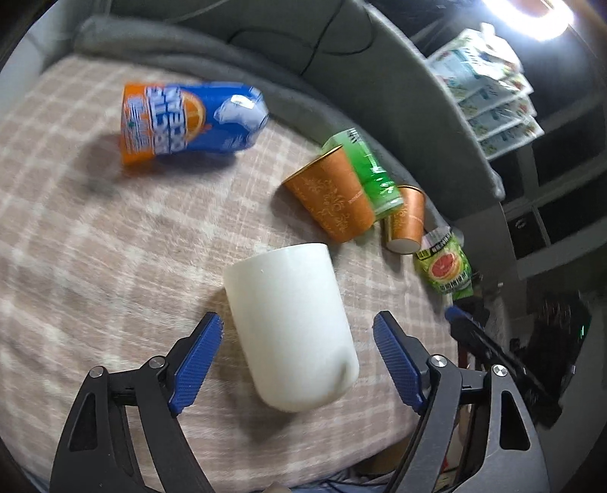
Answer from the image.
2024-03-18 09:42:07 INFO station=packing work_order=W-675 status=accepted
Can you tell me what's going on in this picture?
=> A black gripper with blue pads is poised around a white, cup-like object on a cloth-covered surface, with orange paper cups and colourful packages nearby.
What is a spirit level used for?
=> Checking whether a surface is level or upright
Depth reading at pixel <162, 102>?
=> 113 millimeters
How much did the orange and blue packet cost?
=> The photo doesn't show what that packet cost, so I can't tell.
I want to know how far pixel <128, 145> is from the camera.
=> 112 millimeters
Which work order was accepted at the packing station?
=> The accepted work order was W-675.
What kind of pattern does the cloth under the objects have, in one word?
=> Checked
